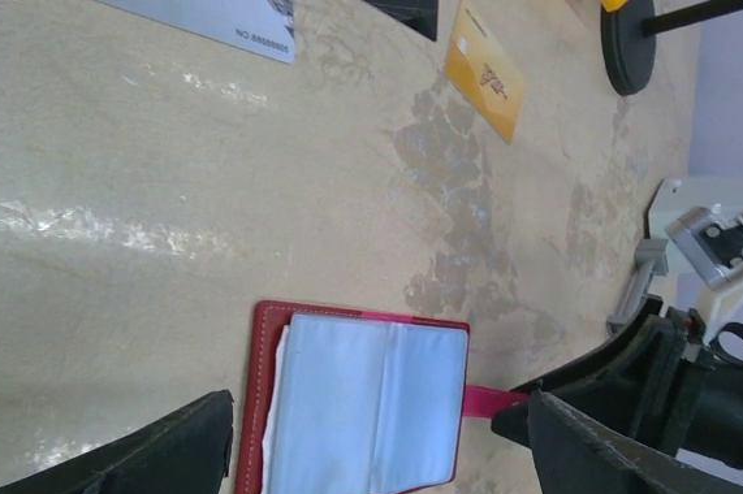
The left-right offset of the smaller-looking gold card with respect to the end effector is 5.8 centimeters right.
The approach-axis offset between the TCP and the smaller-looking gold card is 25.3 centimeters.
